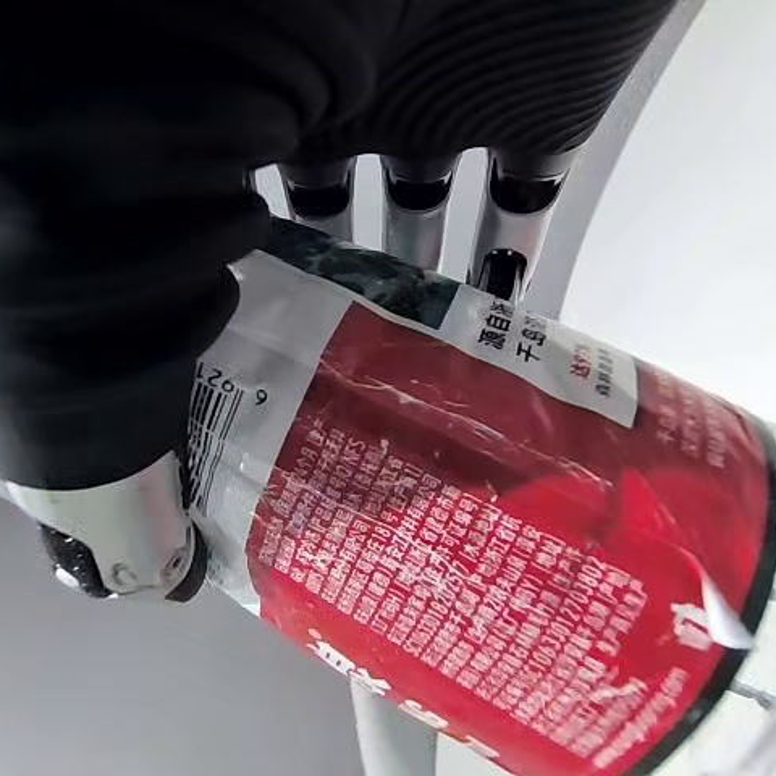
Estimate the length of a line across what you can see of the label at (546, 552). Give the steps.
Actual span ~ 7.3 cm
Endpoints: (285, 434), (746, 644)
Span in pixels = sqrt((746 - 285)**2 + (644 - 434)**2) = 507 px
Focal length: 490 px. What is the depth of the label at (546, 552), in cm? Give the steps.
Depth = focal length * actual span / span in pixels = 490 * 7.3 / 507 = 7.1 cm
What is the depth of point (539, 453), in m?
0.074
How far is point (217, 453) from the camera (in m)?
0.082
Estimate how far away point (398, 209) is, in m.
0.133
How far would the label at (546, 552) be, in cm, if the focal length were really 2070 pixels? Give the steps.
Depth = focal length * actual span / span in pixels = 2070 * 7.3 / 507 = 29.8 cm
